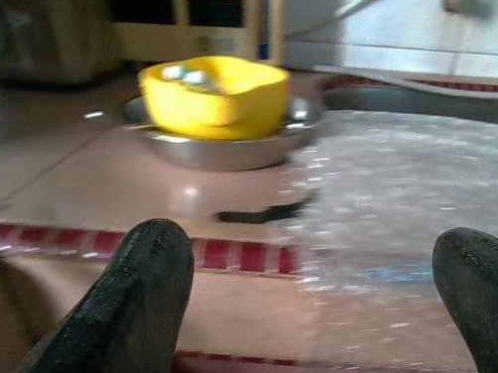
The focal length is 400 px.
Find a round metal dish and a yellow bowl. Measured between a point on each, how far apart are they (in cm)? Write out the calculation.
Round metal dish: at (210, 155), depth ≈ 27.0 cm
Yellow bowl: at (250, 109), depth ≈ 26.7 cm
Offset in the image plane ≈ 4.1 cm
Depth offset = 27.0 - 26.7 = 0.3 cm
Total distance = sqrt(offset in the image plane^2 + depth offset^2) = sqrt(4.1^2 + 0.3^2) = 4.1 cm
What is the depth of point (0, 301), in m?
0.219
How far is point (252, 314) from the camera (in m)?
0.218
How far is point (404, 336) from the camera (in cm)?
20.9
